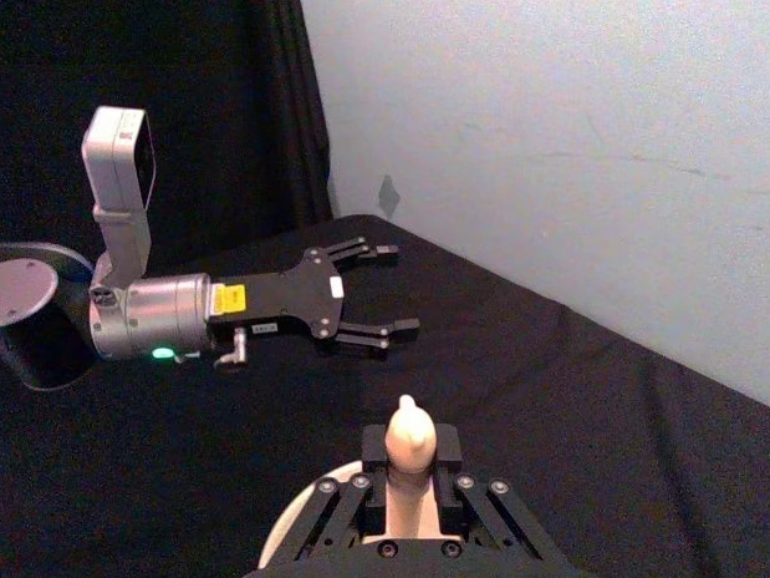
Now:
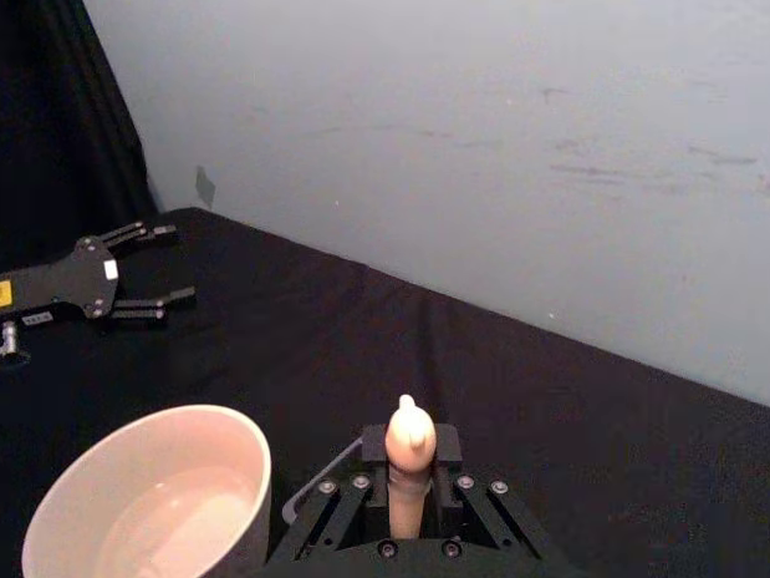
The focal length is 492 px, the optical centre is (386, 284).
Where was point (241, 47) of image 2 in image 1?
[465, 59]
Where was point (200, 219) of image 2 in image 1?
[380, 229]
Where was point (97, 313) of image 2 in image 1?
[323, 333]
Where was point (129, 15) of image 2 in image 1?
[347, 22]
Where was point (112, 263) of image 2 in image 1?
[338, 280]
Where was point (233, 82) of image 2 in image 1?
[446, 94]
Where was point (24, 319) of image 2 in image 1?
[253, 327]
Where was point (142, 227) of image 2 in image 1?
[364, 243]
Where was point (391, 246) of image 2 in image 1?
[605, 291]
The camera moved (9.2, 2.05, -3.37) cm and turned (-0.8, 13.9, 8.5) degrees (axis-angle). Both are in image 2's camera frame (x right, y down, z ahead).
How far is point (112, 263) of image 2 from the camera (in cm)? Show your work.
Match in image 1: (338, 280)
Lens distortion: small
Without the rotation = (338, 280) rotated by (0.8, -13.9, -8.5) degrees = (212, 289)
Parallax in x = 212 - 112 = 100 px
Pixels from centre = 212 - 386 = -174 px
Depth = (focal length * move right - pixels from centre * move ahead) / parallax = (492 * 9.2 - (-174) * (-3.37)) / 100 = (4526.4 - 586.38) / 100 = 3940.02 / 100 = 39.4 cm
